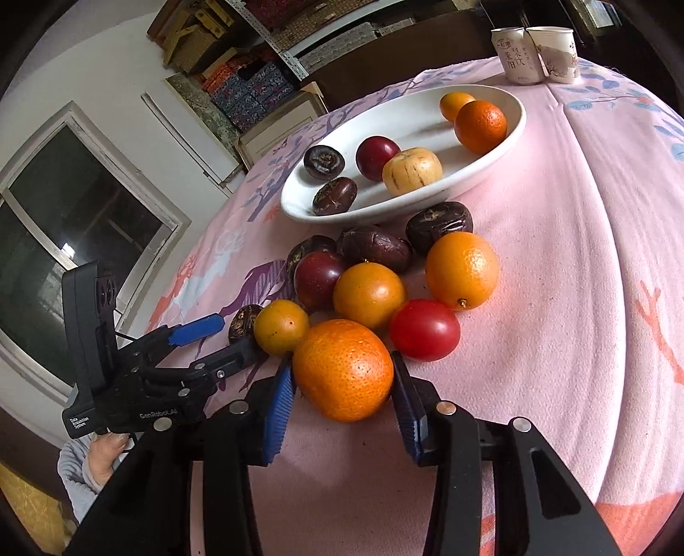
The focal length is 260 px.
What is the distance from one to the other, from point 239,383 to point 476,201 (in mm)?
220

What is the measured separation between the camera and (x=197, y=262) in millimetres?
405

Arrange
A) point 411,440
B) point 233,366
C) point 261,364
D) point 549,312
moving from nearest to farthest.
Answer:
point 411,440 → point 549,312 → point 233,366 → point 261,364

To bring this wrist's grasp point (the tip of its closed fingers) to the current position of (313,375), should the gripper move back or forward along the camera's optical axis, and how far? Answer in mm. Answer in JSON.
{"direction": "back", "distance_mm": 31}

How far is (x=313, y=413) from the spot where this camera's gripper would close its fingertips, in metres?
0.036

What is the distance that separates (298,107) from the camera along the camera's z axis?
3.457 feet

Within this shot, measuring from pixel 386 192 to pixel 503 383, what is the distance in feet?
0.555

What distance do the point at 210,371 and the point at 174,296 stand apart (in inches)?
12.80

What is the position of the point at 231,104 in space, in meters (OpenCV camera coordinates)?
(-0.688, -1.145, 1.203)

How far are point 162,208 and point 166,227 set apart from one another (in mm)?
112

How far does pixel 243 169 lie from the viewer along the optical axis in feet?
4.812

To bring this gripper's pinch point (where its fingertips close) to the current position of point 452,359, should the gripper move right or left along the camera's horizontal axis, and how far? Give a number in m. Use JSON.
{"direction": "right", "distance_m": 0.049}

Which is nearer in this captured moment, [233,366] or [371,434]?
[371,434]

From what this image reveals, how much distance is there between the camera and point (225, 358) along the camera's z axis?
15.1 centimetres

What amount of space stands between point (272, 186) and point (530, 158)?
39.9 centimetres

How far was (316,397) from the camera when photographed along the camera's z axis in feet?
0.324

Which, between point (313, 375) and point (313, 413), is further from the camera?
point (313, 413)

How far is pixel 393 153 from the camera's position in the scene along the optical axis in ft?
0.639

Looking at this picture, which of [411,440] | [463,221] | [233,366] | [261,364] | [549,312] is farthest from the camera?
[261,364]

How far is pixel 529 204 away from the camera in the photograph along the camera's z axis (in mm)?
131

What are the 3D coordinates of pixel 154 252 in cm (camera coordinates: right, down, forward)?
(-102.6, -21.3, 114.3)

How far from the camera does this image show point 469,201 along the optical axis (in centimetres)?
16.1

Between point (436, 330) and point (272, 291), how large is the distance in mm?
164

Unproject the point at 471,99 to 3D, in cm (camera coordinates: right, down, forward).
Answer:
(12.7, -19.1, 18.7)

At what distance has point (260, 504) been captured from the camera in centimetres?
10.9

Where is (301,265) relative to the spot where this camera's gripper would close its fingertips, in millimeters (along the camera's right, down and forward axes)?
(-27, -52, 32)

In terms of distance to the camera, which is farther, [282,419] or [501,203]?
[501,203]
